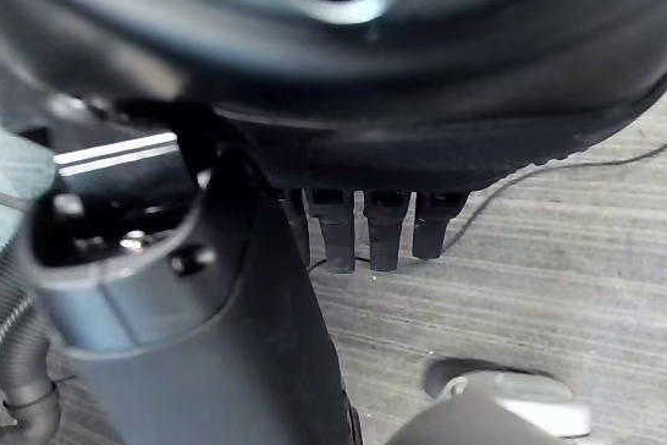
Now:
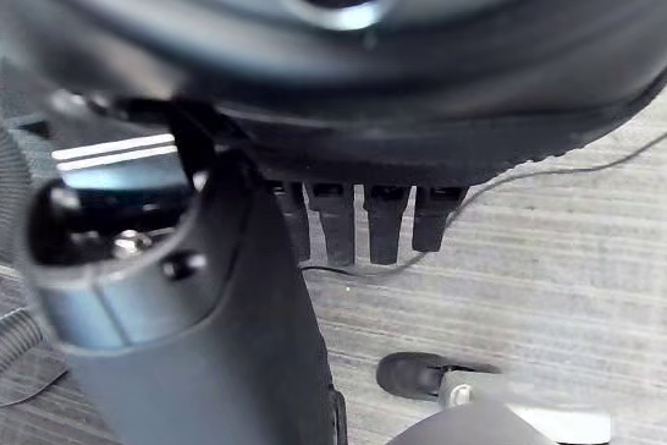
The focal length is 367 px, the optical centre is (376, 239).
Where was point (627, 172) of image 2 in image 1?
[654, 167]
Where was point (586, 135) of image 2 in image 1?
on the gripper
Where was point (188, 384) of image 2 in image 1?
moved
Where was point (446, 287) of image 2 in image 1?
[471, 278]
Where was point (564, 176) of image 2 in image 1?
[590, 170]
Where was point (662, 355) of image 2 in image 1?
out of view
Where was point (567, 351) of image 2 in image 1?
[592, 342]
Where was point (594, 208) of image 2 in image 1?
[620, 201]
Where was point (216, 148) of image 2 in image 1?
on the gripper
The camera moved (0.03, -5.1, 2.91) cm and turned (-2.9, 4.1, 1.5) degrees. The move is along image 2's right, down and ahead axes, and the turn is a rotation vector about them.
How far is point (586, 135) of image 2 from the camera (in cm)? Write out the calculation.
Match in image 1: it moves with the camera, so can't triangulate
Depth ≈ 6.9 cm
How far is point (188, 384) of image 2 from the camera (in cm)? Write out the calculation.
Match in image 1: it moved, so can't triangulate
Depth ≈ 6.3 cm
